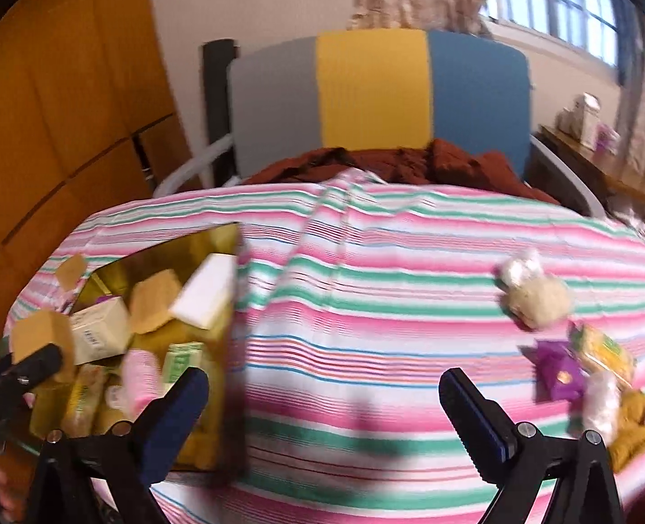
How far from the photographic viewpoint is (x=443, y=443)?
0.157 m

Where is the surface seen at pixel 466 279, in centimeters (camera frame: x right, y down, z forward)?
(16.0, 1.7, 28.0)

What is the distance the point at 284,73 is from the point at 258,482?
3.520ft

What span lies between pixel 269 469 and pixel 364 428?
0.078m

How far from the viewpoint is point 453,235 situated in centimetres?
33.7

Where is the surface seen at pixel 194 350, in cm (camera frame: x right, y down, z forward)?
(-10.9, 7.3, 21.0)

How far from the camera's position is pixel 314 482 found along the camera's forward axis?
146 mm

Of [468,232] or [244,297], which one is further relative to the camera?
[468,232]

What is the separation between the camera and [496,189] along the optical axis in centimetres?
40.8

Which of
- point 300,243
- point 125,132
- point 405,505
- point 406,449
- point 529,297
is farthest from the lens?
point 125,132

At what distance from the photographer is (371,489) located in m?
0.137

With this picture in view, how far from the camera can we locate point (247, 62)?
836 mm

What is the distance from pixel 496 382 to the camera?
0.612 ft

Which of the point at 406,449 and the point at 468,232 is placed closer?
the point at 406,449

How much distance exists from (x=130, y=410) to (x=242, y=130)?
40.80 inches

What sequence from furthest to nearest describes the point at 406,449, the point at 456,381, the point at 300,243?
the point at 300,243 → the point at 406,449 → the point at 456,381

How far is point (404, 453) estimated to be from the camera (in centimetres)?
15.6

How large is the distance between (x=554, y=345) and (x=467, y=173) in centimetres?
38.0

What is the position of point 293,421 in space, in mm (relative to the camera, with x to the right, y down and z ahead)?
(-22, 120, 184)

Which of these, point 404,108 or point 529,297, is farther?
point 404,108

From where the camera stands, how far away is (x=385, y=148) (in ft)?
2.829

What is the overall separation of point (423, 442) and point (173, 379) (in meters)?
0.200

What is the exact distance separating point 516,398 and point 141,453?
0.832 feet
